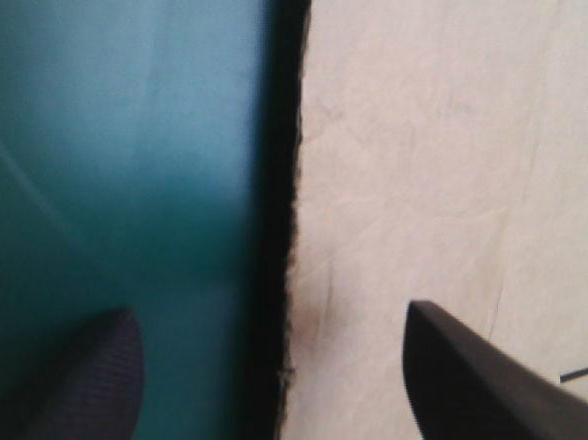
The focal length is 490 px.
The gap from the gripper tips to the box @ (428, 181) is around 7.8 cm.
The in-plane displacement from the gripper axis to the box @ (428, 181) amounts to 5.2 cm to the right and 2.5 cm up.
